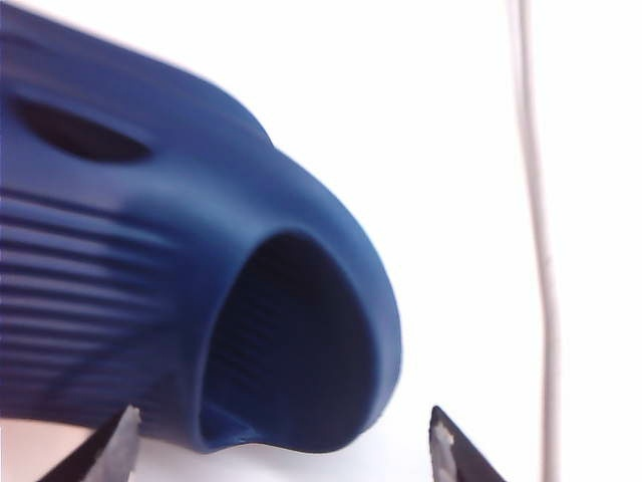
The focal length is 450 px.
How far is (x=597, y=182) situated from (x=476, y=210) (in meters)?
0.064

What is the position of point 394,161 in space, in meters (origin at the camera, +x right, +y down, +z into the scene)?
(0.036, -0.042, 0.243)

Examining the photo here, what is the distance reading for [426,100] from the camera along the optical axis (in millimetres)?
252

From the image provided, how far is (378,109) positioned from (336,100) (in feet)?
0.079

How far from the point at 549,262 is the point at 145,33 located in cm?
25.6

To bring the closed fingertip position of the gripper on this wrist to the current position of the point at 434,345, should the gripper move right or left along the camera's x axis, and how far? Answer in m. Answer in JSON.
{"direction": "right", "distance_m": 0.060}

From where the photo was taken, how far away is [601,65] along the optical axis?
25.5cm

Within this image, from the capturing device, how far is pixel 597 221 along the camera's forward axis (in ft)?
0.758

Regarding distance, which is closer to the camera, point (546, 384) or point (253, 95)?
point (546, 384)

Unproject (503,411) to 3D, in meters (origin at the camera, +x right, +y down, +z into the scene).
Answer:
(0.080, 0.078, 0.209)

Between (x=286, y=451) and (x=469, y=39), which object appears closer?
(x=286, y=451)

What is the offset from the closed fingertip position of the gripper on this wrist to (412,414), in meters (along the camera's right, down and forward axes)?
(0.048, 0.043, 0.114)

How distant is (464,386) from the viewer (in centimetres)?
21.2

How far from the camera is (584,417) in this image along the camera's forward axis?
0.206 m

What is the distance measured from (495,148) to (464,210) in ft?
0.129

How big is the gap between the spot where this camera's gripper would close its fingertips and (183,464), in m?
0.139

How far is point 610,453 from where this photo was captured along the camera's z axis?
0.202 metres

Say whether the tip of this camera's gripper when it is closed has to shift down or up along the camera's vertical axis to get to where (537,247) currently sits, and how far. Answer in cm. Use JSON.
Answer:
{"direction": "up", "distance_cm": 3.3}

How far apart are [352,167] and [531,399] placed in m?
0.141

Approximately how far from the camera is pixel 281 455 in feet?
0.678

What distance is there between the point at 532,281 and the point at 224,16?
0.741 ft

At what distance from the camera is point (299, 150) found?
0.807 feet

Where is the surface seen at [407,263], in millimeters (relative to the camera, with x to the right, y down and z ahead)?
(41, 12, 228)

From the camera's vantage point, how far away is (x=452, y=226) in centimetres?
23.3
